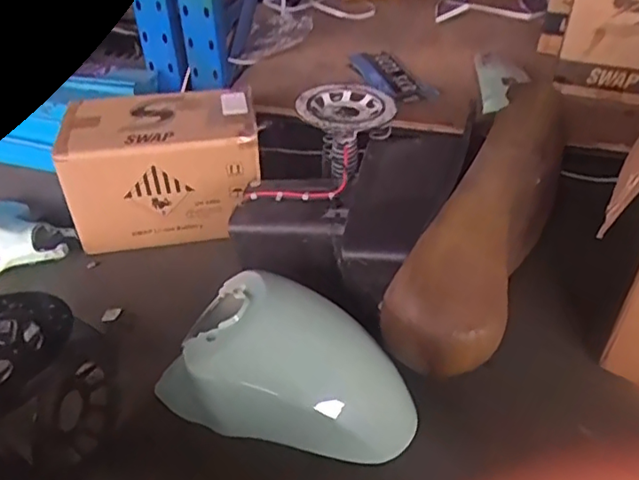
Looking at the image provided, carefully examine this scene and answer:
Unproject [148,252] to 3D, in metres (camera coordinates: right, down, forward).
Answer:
(-0.332, 0.025, 1.147)

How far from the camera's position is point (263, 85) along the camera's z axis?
129.1 centimetres

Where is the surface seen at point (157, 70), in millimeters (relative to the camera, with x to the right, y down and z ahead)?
(-376, -393, 1370)

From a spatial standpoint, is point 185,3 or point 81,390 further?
point 185,3

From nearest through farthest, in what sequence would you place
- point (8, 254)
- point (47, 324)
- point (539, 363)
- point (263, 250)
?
point (47, 324) < point (539, 363) < point (263, 250) < point (8, 254)

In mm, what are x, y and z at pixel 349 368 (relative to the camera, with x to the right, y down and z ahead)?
(43, 186, 854)

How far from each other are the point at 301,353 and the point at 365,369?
0.11 metres

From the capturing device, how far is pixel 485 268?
0.82 meters

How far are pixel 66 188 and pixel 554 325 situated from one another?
0.87 m

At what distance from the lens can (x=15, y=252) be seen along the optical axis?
1141 millimetres

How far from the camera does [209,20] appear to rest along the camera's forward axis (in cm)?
125.5

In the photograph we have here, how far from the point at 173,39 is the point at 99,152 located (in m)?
0.39

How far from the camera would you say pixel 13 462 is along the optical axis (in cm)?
71.5

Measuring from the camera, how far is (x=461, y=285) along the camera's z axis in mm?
860

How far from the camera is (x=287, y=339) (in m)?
0.82

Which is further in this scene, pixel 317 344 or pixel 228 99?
pixel 228 99

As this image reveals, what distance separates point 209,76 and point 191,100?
0.630 ft

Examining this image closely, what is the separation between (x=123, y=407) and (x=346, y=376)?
350mm

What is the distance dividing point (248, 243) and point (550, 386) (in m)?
0.55

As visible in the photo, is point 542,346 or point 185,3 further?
point 185,3

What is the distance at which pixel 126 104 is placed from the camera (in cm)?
116.6

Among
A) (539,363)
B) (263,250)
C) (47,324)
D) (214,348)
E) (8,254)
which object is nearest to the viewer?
(47,324)

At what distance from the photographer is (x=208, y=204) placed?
1166mm
